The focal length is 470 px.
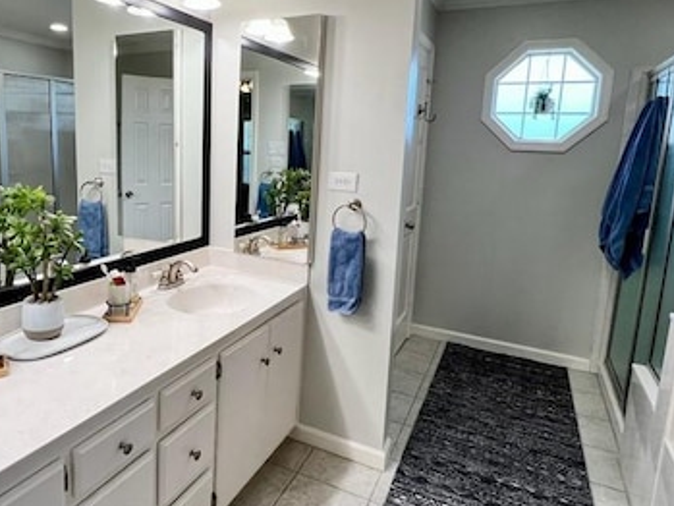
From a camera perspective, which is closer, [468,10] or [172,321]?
[172,321]

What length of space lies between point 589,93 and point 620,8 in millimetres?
510

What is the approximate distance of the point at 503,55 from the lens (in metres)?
3.39

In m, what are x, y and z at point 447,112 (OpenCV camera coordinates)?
(0.74, -1.03, 3.56)

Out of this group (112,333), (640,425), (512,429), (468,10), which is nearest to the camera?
(112,333)

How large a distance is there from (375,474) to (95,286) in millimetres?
1535

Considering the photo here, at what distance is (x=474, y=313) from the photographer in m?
3.81

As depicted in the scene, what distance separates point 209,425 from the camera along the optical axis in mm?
1609

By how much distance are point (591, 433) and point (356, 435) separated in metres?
1.35

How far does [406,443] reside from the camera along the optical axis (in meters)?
2.60

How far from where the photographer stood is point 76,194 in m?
1.65

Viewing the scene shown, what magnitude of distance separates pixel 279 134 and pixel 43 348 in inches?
54.8

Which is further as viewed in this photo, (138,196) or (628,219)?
(628,219)

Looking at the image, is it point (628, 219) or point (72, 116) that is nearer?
point (72, 116)

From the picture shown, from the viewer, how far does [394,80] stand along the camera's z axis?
6.54 feet

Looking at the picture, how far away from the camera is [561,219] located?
138 inches

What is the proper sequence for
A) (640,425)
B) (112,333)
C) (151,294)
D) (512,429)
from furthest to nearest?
(512,429) → (640,425) → (151,294) → (112,333)

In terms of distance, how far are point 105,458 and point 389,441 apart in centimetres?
160

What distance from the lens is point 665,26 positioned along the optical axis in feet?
10.2

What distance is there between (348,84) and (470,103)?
1.72m

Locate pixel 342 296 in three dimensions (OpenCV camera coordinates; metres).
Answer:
(-0.01, 0.18, 2.18)

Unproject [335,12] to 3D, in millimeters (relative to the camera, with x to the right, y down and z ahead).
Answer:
(-28, -1050, 2003)

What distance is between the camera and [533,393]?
10.7 feet
